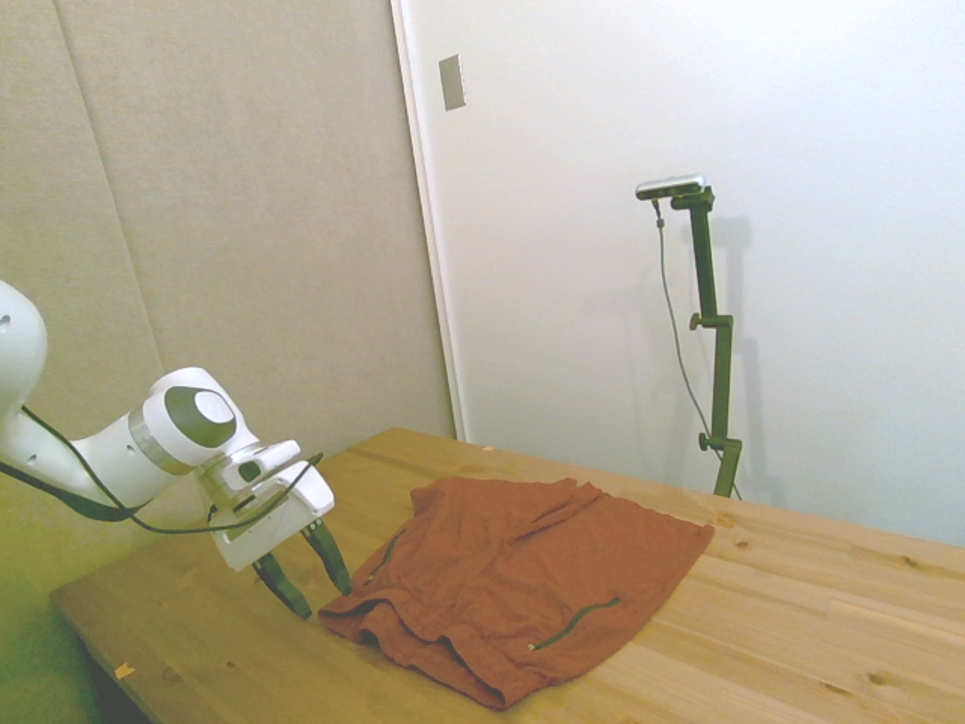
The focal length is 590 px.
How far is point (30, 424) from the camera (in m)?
0.59
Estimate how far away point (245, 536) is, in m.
0.76
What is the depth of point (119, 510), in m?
0.65
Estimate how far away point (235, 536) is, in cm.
77.1
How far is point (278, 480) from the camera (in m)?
0.70
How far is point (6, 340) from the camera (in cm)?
46.4
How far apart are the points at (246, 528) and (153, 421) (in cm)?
20.1
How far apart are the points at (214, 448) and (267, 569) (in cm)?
20.0
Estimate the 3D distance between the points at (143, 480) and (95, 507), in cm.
5.7
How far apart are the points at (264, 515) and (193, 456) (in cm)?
13.1
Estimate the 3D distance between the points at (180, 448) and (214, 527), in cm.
19.0
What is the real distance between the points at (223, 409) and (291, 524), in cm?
16.2
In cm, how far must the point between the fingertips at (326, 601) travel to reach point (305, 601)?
4.3
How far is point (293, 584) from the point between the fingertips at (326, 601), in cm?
5.7
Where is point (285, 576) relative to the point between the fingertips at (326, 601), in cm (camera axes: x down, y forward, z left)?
-2.3, 2.2, 6.0
